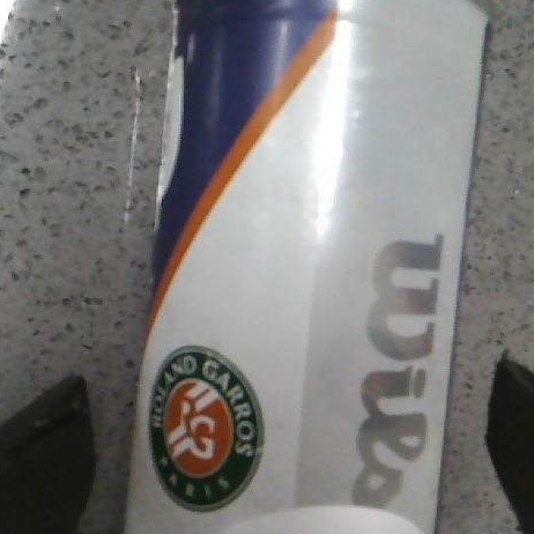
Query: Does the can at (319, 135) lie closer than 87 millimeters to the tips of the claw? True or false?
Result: true
